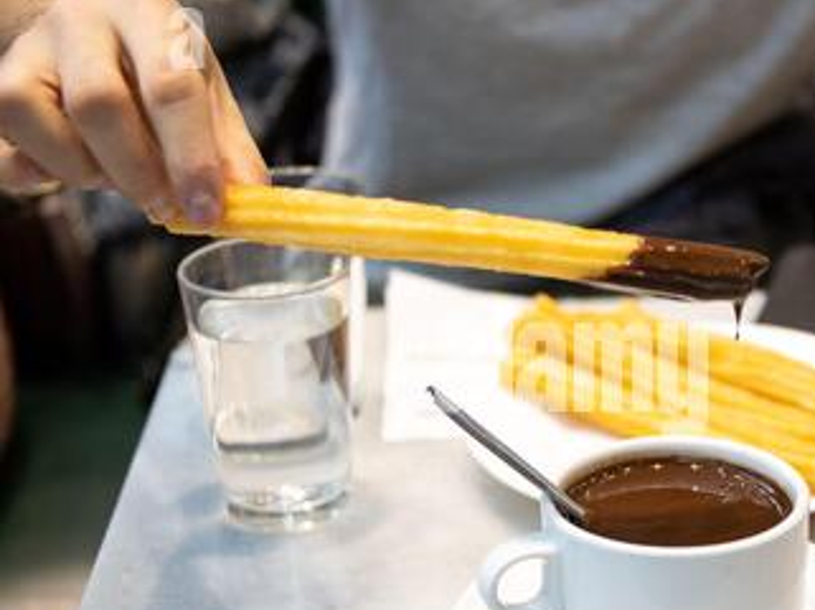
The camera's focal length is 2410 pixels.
Query: The clear drinking glass seen at <272, 377> length?
(A) 7 inches
(B) 4 inches
Result: B
Query: depth from camera for the white coffee cup
(A) 43 inches
(B) 31 inches
(C) 61 inches
(D) 22 inches
Result: B
